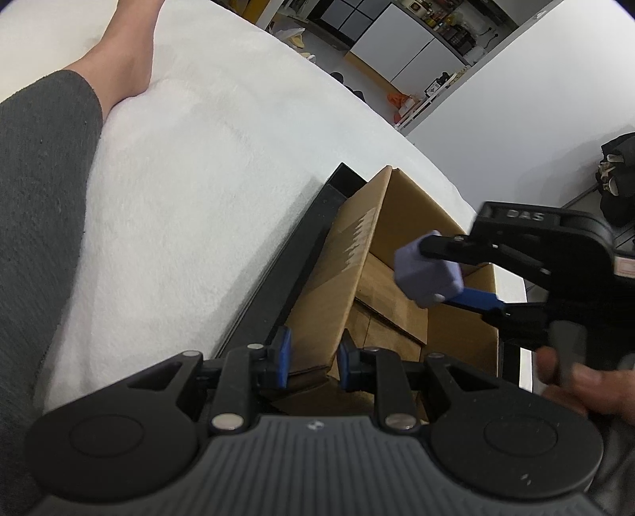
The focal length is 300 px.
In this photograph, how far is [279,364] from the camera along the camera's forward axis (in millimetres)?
103

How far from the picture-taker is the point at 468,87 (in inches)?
43.39

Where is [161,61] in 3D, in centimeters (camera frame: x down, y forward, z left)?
(-29.8, 30.7, 22.6)

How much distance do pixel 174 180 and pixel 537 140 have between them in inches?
64.45

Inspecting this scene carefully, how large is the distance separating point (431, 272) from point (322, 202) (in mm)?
150

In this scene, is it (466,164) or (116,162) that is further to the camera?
(466,164)

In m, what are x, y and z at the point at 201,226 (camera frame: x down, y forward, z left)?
(-0.034, 0.232, 0.097)

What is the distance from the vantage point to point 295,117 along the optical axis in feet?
1.302

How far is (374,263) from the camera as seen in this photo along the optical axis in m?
0.299

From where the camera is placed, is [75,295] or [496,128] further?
[496,128]

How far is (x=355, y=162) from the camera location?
1.399ft

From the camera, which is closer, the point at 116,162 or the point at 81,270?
the point at 81,270

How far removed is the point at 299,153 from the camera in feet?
1.172

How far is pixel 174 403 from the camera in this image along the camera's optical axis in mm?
62

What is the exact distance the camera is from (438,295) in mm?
199

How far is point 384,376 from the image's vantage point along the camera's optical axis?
0.082 meters

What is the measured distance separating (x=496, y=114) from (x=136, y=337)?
161.6 centimetres

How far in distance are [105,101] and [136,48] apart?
8.4cm

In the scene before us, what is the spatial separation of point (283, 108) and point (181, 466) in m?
0.444

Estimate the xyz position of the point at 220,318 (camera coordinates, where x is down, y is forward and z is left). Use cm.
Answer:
(3.8, 20.9, 7.2)

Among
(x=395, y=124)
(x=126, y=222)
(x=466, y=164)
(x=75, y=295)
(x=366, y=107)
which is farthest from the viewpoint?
(x=395, y=124)

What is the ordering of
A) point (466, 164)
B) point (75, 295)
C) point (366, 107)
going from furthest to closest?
point (466, 164)
point (366, 107)
point (75, 295)

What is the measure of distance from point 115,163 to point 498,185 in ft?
5.560
